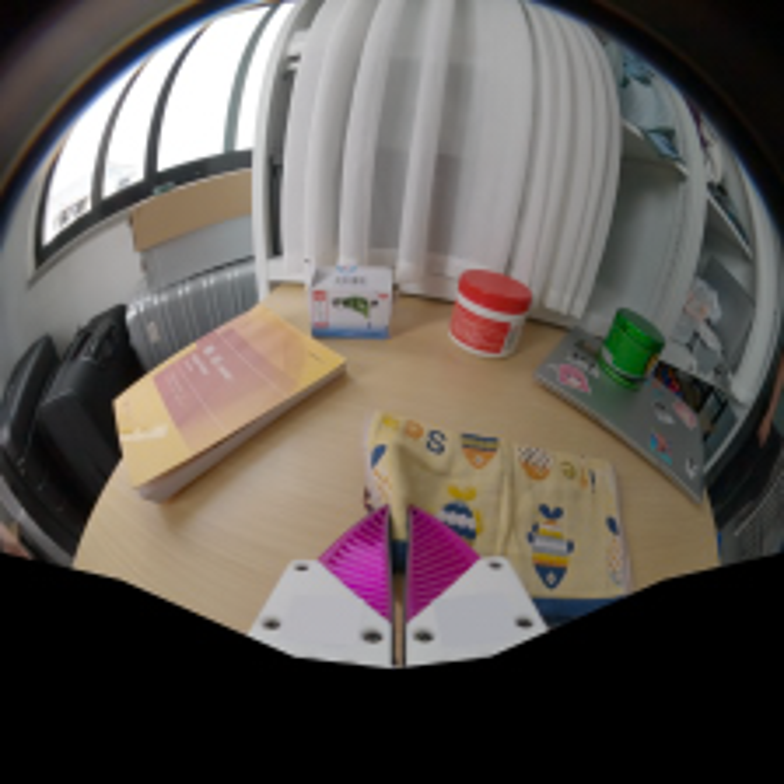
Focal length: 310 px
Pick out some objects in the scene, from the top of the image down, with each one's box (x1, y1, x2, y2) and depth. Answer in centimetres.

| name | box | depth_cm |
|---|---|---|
| cardboard box | [130, 168, 252, 252] | 42.8 |
| silver suitcase | [126, 259, 259, 371] | 55.0 |
| small white box | [308, 266, 392, 340] | 35.3 |
| red and white jar | [448, 270, 532, 357] | 33.4 |
| thick yellow book | [116, 304, 346, 500] | 24.7 |
| green can | [598, 308, 665, 388] | 31.2 |
| beige patterned cloth | [364, 413, 634, 620] | 19.9 |

